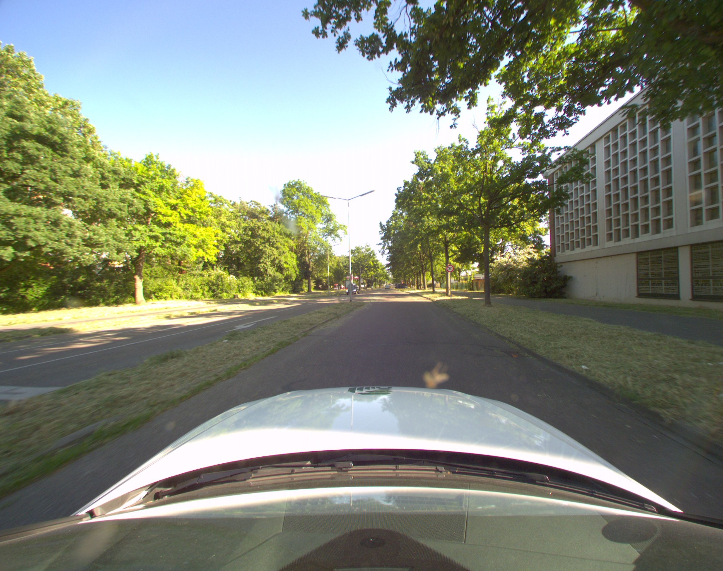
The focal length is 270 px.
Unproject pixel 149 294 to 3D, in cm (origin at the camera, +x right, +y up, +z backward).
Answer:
(-2310, -108, -2877)

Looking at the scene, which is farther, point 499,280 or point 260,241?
point 260,241

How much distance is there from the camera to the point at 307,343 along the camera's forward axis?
7.14 meters

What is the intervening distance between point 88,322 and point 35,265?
7734 mm

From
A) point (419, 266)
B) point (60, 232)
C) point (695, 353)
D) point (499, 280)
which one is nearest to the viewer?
point (695, 353)

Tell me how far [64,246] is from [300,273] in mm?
38216

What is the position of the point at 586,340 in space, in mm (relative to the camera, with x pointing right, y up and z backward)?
(4629, -1183, -5685)

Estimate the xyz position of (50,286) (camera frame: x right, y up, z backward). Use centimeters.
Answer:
(-2531, -21, -2168)

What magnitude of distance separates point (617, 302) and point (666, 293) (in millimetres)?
1709

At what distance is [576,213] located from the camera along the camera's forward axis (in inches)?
734

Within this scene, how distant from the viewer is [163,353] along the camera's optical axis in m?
6.38

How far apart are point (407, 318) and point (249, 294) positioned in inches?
1256

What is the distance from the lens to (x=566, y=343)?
5.56 metres

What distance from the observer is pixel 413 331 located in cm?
873

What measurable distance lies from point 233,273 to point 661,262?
47858mm

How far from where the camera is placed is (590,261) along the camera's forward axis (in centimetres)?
1738

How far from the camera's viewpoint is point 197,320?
14209mm

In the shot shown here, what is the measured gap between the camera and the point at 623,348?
15.8 feet

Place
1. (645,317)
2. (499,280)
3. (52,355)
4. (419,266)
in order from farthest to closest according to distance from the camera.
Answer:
(419,266), (499,280), (645,317), (52,355)

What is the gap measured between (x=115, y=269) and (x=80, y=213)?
1043 centimetres

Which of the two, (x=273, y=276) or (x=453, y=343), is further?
(x=273, y=276)

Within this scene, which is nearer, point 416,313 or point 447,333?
point 447,333

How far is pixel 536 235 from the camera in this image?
119ft
